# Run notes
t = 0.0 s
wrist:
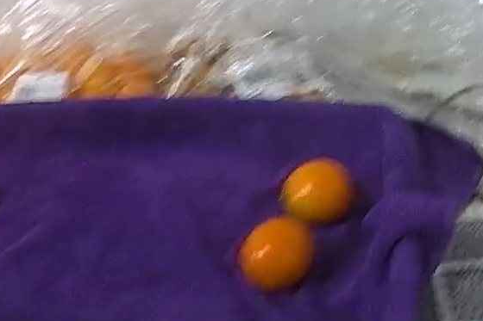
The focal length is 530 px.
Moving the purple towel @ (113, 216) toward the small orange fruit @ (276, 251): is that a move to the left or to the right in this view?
right
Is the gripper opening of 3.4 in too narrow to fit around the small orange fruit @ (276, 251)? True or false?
False
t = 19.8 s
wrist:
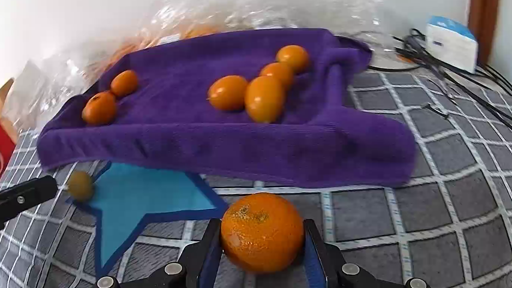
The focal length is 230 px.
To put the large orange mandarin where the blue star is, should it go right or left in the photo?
left
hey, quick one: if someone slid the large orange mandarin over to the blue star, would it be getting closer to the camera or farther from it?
farther
